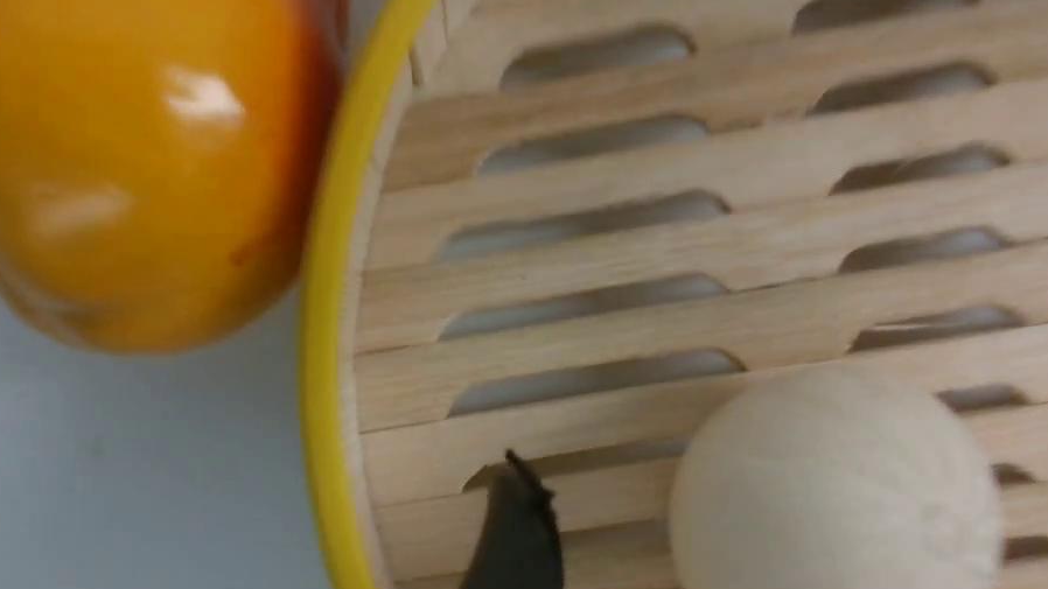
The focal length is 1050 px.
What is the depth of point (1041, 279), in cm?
19.2
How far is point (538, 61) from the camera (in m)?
0.20
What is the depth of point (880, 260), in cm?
19.5
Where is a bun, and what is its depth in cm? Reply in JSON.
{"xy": [833, 525], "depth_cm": 16.1}
